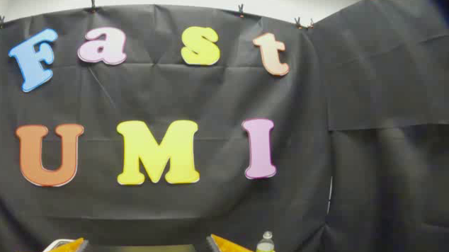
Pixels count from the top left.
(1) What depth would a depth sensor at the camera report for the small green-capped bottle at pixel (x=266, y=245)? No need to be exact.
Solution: 63cm
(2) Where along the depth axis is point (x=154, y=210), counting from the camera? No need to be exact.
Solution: 82cm
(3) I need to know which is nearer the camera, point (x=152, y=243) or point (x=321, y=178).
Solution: point (x=152, y=243)
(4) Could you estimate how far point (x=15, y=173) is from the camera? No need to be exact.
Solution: 61cm
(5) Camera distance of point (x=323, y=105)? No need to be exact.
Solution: 121cm
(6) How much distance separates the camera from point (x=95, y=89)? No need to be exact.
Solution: 85cm
